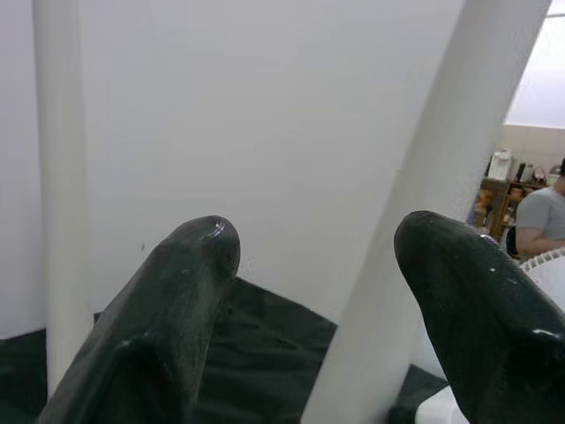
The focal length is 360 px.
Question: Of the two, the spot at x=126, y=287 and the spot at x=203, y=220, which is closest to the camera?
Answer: spot at x=126, y=287

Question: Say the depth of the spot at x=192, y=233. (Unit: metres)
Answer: 0.084

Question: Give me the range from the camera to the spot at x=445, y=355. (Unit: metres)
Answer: 0.076

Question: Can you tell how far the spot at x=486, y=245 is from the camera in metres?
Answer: 0.070

